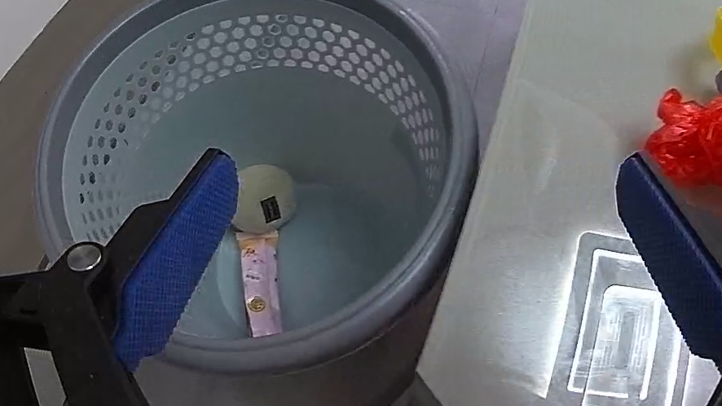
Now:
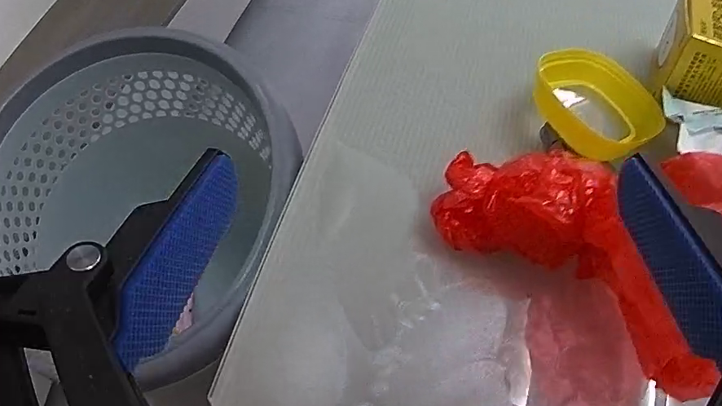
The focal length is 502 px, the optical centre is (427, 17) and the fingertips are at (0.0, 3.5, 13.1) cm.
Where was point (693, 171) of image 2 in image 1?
out of view
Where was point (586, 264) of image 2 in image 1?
out of view
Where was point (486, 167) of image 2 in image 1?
[693, 104]
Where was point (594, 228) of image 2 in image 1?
out of view
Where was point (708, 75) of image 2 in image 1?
out of view
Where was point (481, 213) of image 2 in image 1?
[696, 145]
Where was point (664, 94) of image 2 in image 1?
out of view
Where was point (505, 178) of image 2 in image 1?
[721, 111]
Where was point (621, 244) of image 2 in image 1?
out of view
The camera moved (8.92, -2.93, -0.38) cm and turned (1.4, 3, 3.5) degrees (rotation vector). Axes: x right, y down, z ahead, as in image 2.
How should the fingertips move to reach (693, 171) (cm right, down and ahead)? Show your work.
Match in image 1: out of view, so can't triangulate
Depth ≈ 14.9 cm
Right of the camera ≈ 9.1 cm
Down from the camera ≈ 5.3 cm
Offset = (right, down, depth) - fingertips = (9.1, 5.3, 14.9) - (0.0, 3.5, 13.1) = (9.1, 1.8, 1.8) cm
Between the fingers? no
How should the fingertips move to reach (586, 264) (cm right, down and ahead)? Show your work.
Match in image 1: out of view, so can't triangulate
Depth ≈ 18.2 cm
Right of the camera ≈ 6.6 cm
Down from the camera ≈ 10.2 cm
Offset = (right, down, depth) - fingertips = (6.6, 10.2, 18.2) - (0.0, 3.5, 13.1) = (6.6, 6.7, 5.1) cm
Between the fingers? no
